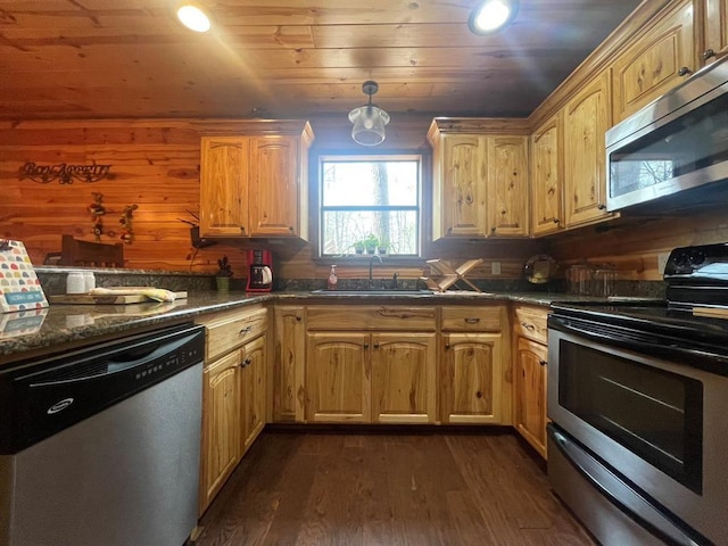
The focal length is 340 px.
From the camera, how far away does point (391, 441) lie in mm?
2100

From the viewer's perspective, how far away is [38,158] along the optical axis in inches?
117

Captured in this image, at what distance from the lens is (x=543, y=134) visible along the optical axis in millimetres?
2365

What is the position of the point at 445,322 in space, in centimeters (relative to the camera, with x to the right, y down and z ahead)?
(52, 32, 220)

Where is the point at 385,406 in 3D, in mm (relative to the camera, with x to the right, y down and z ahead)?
(133, 847, 2176)

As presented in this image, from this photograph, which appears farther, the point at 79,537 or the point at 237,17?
the point at 237,17

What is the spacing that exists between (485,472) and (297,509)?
95 centimetres

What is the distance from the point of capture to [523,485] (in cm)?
166

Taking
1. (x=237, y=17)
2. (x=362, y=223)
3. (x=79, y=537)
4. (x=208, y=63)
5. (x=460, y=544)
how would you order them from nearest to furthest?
(x=79, y=537) → (x=460, y=544) → (x=237, y=17) → (x=208, y=63) → (x=362, y=223)

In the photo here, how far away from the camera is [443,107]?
9.07 ft

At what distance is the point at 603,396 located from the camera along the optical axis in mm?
1283

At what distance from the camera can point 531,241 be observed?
280 cm

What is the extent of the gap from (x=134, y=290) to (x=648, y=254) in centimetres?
253

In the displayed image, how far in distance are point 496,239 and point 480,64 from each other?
118 cm

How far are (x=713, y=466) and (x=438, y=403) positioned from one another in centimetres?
141

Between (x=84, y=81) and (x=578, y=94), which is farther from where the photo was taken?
(x=84, y=81)

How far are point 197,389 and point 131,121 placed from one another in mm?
2839

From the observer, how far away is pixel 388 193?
2.97 metres

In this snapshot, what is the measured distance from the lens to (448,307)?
2.21 metres

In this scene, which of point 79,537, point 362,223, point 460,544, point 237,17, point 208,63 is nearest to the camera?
point 79,537

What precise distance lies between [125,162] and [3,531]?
10.3 feet

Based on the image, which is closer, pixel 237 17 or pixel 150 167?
pixel 237 17

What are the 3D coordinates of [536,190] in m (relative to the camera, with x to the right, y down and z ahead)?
(1.23, -0.59, 2.45)
